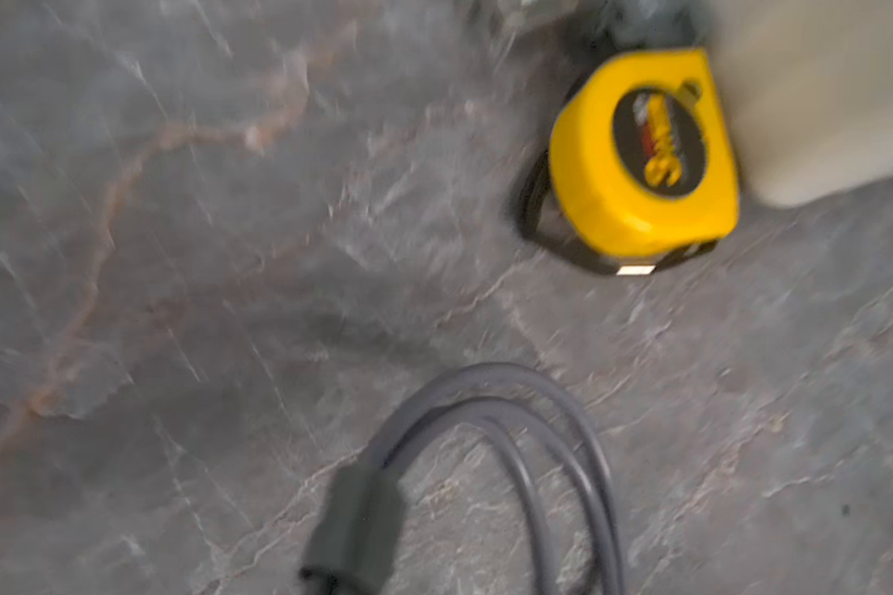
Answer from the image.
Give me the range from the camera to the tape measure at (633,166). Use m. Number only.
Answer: 0.162
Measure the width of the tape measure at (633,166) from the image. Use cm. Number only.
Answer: 6.1
